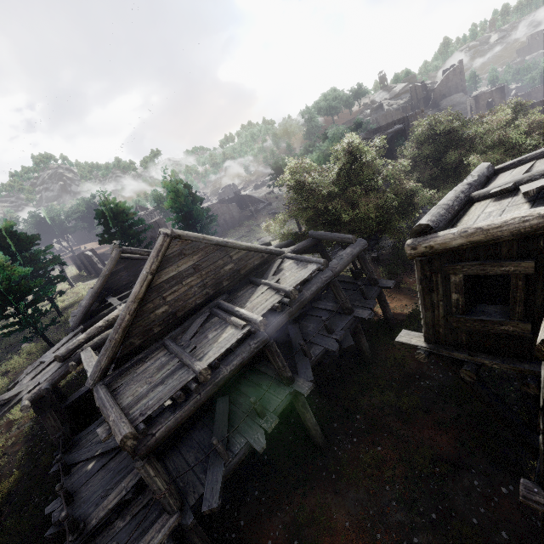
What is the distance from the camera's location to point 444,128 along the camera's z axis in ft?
54.4

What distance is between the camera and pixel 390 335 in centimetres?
1370

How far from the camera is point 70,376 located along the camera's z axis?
1853 centimetres

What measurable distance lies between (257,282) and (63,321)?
28987 mm

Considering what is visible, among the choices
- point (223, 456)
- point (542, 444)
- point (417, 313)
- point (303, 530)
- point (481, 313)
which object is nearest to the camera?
point (542, 444)

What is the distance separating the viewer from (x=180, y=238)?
31.5 ft

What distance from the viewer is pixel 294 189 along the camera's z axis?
16047 mm

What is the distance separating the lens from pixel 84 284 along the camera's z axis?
4103 cm

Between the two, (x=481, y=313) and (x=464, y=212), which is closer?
(x=481, y=313)

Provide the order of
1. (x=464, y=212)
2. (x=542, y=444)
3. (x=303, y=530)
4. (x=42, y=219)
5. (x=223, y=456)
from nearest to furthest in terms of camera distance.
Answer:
(x=542, y=444) → (x=464, y=212) → (x=223, y=456) → (x=303, y=530) → (x=42, y=219)

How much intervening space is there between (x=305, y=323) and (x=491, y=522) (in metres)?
8.15

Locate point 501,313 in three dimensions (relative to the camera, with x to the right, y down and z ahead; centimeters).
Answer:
(446, 80, 528)

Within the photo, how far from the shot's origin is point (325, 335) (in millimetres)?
11148

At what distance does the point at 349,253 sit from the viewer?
1204 centimetres

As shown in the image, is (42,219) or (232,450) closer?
(232,450)

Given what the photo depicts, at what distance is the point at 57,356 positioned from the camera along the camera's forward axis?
435 inches

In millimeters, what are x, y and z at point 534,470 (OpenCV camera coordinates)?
(8006, 6060, 8305)

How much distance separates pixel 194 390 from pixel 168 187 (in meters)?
23.2

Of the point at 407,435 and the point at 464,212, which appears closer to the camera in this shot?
the point at 464,212

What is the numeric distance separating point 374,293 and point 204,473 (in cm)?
970

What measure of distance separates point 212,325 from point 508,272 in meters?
7.91

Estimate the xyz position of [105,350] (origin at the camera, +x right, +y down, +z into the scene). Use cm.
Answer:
(-504, 238, 825)

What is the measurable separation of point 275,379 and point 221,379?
2712 millimetres
